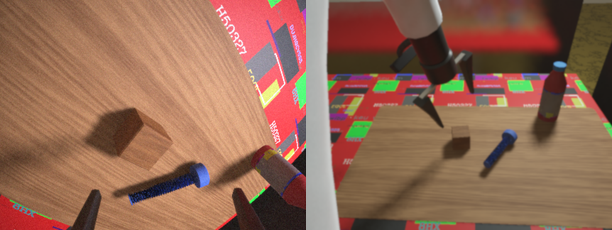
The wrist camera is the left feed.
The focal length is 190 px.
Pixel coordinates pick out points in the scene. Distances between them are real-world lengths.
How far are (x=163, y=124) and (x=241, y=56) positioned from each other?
141mm

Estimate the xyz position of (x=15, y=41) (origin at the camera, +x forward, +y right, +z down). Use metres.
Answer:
(0.153, -0.139, -0.078)

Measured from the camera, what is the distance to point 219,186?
1.147ft

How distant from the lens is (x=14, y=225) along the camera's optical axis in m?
0.24

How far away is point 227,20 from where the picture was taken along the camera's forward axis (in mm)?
210

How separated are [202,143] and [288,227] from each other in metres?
0.43

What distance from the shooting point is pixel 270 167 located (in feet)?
0.98

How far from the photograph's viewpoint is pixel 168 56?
0.21 meters

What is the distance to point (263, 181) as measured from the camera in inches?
16.05

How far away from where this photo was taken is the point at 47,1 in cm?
14.8

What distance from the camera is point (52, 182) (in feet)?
0.76

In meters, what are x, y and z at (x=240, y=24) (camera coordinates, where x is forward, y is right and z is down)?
(0.216, 0.110, -0.122)

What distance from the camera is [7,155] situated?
0.20m

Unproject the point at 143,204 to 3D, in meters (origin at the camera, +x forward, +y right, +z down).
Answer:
(0.304, -0.019, 0.153)
